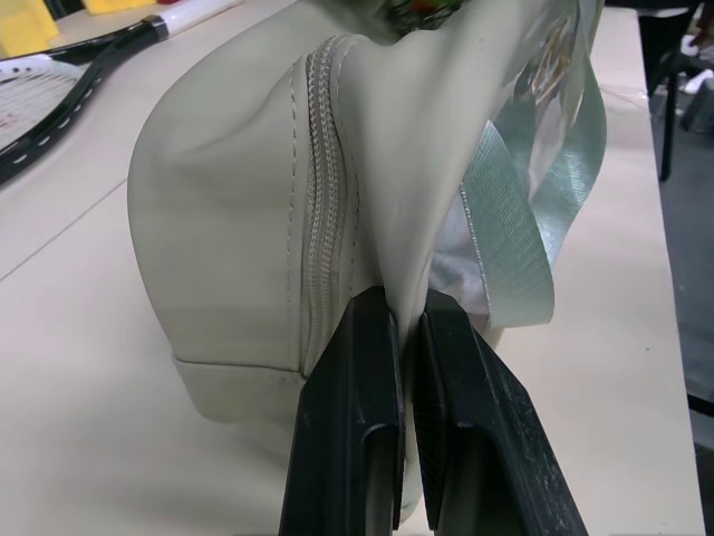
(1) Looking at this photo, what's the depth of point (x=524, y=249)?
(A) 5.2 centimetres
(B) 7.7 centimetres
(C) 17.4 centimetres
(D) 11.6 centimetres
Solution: D
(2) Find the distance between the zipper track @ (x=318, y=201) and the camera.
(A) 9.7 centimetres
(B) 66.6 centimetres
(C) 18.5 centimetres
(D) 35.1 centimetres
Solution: A
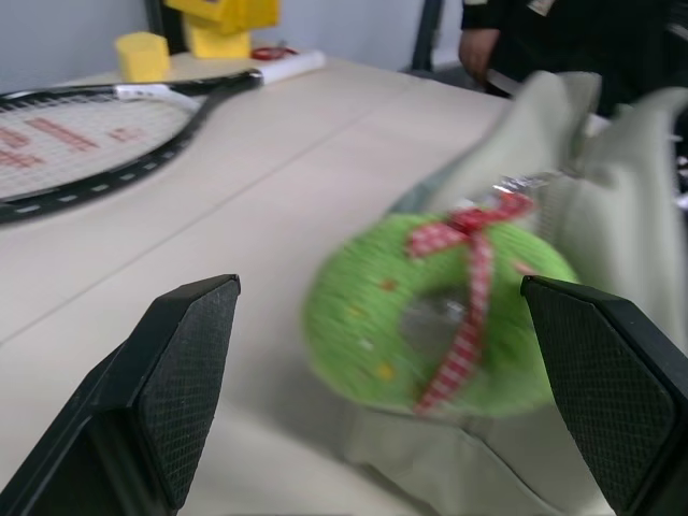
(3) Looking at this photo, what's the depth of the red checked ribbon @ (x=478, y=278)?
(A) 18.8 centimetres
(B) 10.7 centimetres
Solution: B
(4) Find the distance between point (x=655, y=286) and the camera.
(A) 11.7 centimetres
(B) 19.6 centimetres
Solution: A
